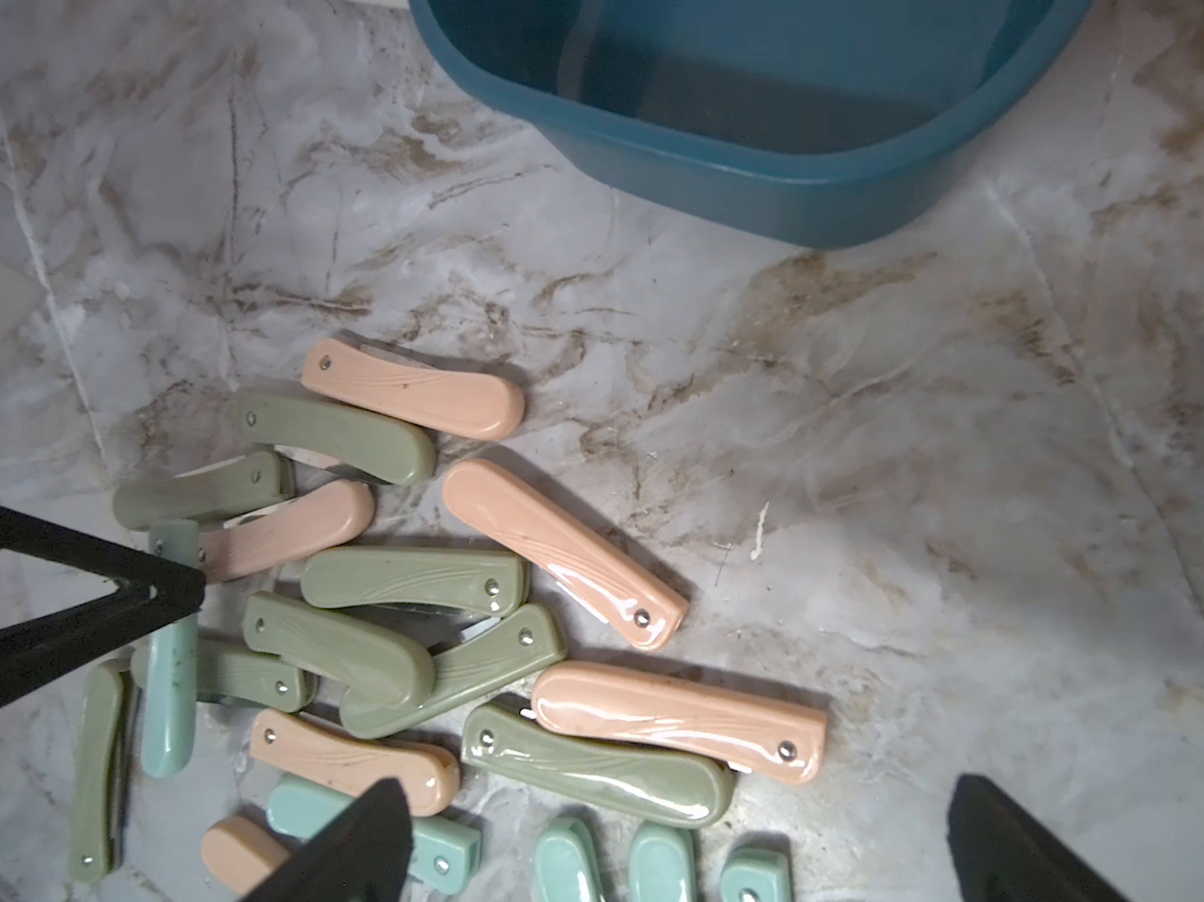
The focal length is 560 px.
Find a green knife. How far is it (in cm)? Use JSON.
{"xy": [653, 784], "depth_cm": 17.8}
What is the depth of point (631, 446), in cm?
19.3
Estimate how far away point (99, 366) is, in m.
0.272
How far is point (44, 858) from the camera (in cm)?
28.2
